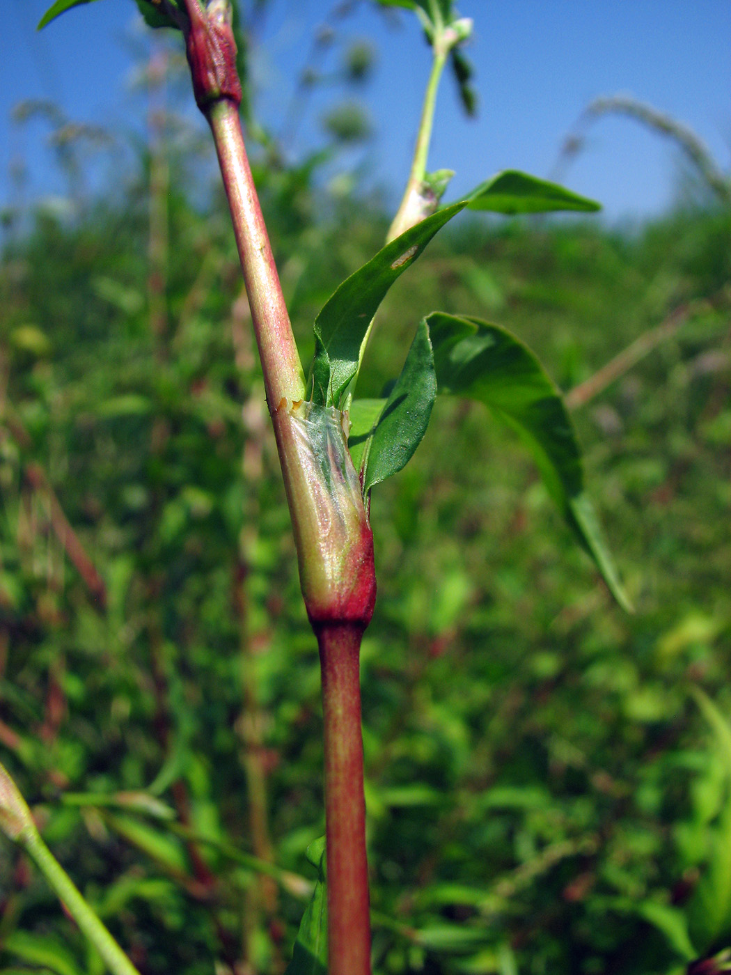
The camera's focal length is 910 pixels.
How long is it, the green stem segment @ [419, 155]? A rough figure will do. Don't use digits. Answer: two centimetres
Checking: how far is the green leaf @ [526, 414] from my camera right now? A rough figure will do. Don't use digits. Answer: nine centimetres
